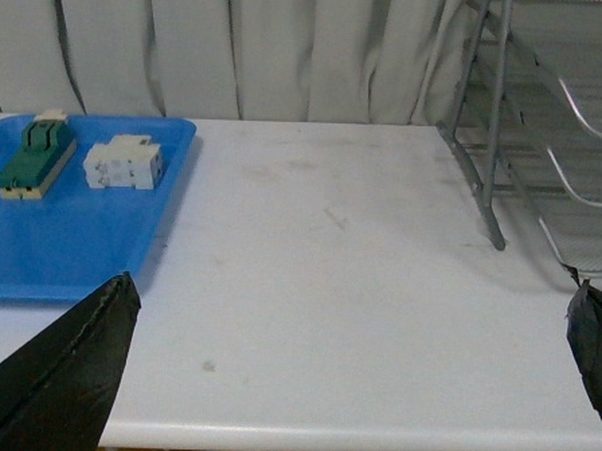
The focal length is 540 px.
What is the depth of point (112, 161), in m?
0.595
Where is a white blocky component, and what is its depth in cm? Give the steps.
Position in the image: (129, 160)
Edges: (85, 161), (161, 161)
Span in pixels = 161 - 85 = 76 px
Actual span ≈ 8.3 cm
Depth = focal length · actual span / span in pixels = 540 · 8.3 / 76 = 59.0 cm
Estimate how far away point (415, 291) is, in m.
0.484
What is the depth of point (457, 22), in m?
0.680
